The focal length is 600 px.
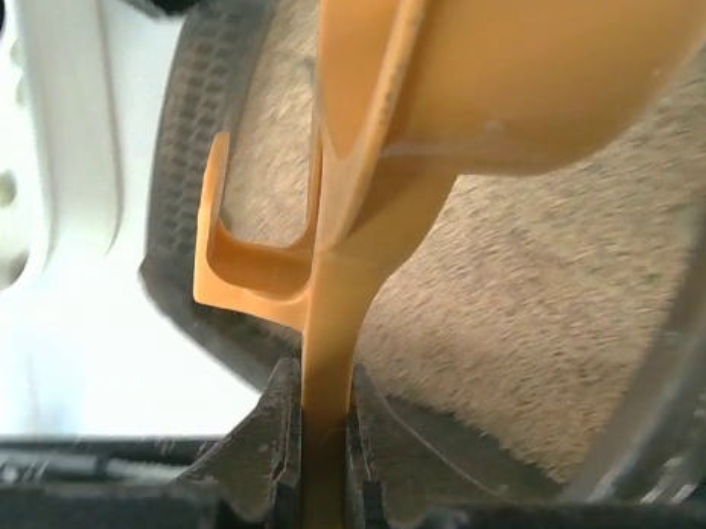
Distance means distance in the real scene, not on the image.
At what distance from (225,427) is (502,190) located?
29.2cm

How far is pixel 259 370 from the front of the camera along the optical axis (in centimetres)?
35.3

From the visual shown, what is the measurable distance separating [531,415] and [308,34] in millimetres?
262

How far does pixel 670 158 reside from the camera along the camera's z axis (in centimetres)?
27.1

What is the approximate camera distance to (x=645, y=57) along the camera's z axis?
0.073m

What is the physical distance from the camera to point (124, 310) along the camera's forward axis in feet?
1.759

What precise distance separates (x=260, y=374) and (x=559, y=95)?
30.1 centimetres

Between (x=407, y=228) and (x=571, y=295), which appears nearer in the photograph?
(x=407, y=228)

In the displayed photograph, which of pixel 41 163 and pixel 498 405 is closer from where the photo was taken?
pixel 498 405

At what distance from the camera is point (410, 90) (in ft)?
0.255

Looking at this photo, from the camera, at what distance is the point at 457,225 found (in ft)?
1.086

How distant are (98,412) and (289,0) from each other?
42.4 cm

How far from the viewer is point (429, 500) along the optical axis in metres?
0.074

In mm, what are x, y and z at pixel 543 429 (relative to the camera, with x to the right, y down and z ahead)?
(101, 88, 313)

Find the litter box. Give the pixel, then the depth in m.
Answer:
(557, 318), 0.307 m

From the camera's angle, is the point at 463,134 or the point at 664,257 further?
the point at 664,257

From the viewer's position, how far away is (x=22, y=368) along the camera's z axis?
653 millimetres

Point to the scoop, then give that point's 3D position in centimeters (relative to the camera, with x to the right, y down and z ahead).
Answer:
(527, 44), at (2.1, -2.6, 7.3)

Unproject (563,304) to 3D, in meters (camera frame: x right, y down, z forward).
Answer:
(0.107, 0.021, 0.305)
